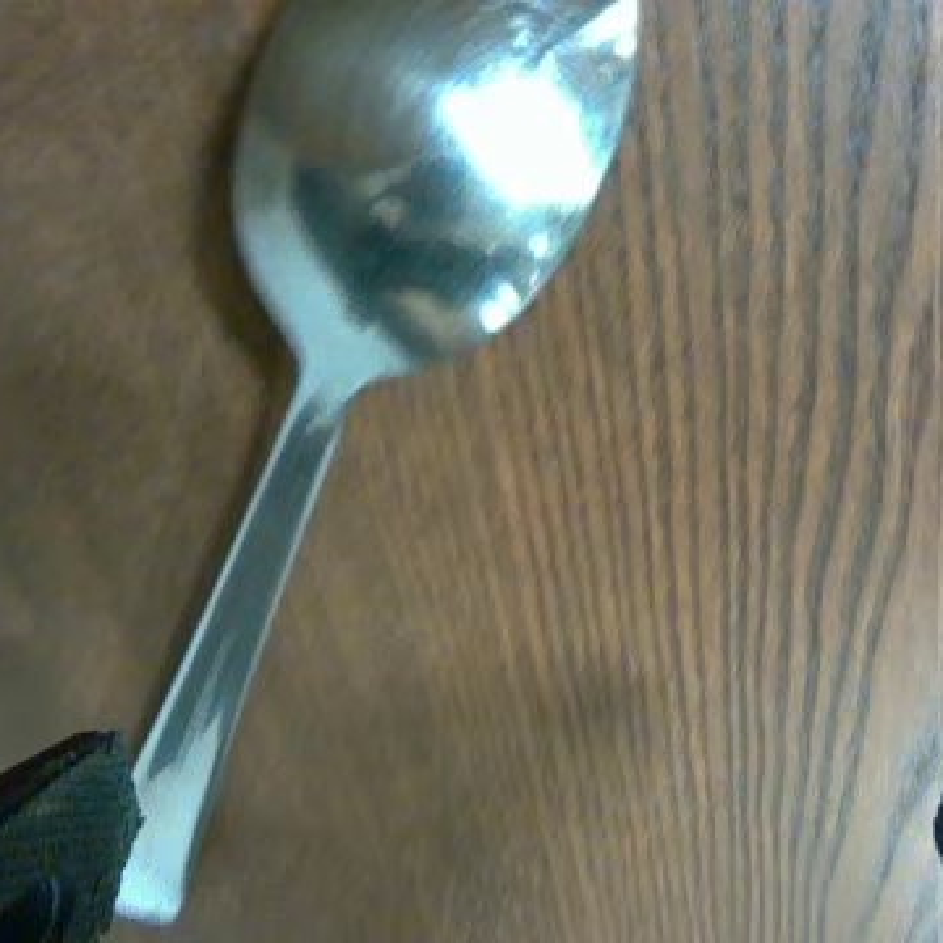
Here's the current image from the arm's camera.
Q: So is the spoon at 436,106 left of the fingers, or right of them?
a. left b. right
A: a. left
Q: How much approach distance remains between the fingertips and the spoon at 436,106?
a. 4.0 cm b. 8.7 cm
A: a. 4.0 cm
